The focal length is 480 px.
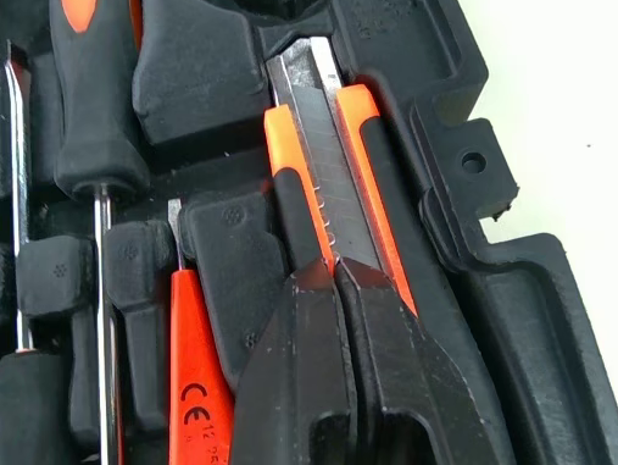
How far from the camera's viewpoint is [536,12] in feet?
0.482

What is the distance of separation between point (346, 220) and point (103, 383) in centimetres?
6.6

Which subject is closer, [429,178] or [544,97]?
[429,178]

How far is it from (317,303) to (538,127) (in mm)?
93

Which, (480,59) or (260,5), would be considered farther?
(260,5)

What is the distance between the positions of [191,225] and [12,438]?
6.2cm

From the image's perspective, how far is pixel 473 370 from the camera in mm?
97

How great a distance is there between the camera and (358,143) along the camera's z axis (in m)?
0.116

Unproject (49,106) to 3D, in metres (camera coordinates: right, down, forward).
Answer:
(-0.076, -0.037, 0.139)

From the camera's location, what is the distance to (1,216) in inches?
5.08

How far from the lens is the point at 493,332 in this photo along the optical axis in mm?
98

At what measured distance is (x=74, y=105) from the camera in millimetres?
128

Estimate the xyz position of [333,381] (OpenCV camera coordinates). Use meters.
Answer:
(0.003, 0.019, 0.062)

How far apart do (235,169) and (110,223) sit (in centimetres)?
3.6

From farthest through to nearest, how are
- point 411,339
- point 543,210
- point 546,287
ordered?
point 543,210
point 546,287
point 411,339

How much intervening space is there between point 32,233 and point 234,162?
0.057 m

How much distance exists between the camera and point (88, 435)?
0.344 feet

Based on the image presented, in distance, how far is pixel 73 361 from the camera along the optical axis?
0.361ft

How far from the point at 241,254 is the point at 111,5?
3.39 inches

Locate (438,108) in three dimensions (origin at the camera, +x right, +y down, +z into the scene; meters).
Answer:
(0.029, -0.028, 0.111)

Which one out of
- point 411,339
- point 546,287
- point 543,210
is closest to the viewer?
point 411,339

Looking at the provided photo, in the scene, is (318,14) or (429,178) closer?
(429,178)

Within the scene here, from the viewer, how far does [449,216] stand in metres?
0.103
